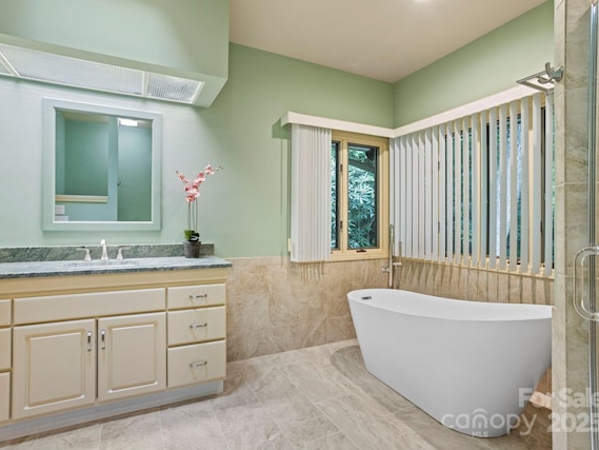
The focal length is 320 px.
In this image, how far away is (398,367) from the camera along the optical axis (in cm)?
222

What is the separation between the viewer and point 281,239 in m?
2.99

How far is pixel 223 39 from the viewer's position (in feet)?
6.99

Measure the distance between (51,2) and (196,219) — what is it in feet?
5.21

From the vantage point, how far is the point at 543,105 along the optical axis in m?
2.24

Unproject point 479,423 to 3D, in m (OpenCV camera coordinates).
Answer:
(1.01, 1.11, 1.81)

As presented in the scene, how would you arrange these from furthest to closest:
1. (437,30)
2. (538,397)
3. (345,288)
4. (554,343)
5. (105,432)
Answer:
1. (345,288)
2. (437,30)
3. (538,397)
4. (105,432)
5. (554,343)

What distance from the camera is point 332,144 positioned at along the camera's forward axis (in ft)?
10.7

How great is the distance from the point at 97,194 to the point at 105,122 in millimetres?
551

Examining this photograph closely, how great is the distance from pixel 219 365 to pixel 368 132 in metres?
2.55

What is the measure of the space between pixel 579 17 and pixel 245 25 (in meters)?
2.15

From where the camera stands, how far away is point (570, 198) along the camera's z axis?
4.03 ft

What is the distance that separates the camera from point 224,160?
8.99ft

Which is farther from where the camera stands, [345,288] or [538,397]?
[345,288]

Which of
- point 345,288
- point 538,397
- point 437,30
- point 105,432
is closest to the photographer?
point 105,432

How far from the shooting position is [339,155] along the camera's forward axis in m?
3.28

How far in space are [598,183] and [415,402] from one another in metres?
1.66

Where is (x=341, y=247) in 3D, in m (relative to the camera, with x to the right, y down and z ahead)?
(0.43, 0.23, 3.29)

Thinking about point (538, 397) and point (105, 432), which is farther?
point (538, 397)

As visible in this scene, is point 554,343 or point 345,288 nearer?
point 554,343

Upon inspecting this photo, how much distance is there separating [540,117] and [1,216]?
3698 millimetres

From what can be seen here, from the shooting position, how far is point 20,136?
83.1 inches

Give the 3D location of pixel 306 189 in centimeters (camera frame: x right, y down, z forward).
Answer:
(6, -33, 296)
